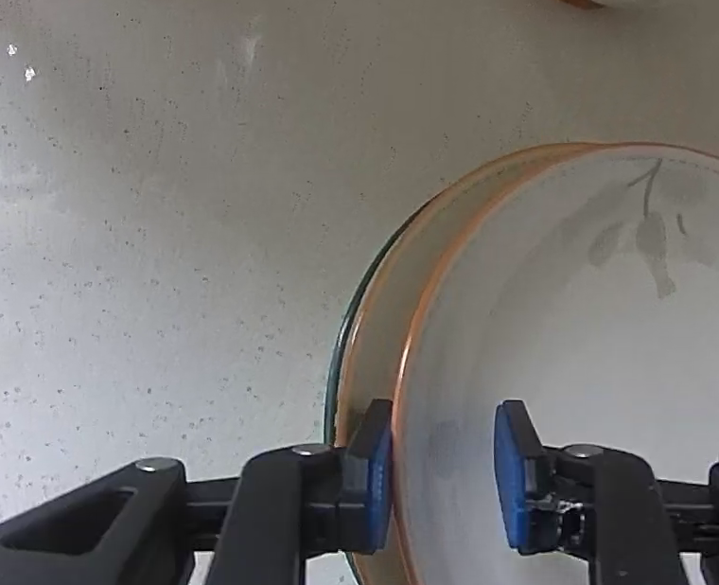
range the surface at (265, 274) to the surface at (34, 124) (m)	0.089
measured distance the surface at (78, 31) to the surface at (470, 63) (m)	0.148
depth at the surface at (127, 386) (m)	0.192
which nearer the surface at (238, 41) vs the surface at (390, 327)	surface at (390, 327)
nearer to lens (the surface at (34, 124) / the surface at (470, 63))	surface at (34, 124)
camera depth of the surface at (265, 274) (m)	0.215
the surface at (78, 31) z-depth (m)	0.216
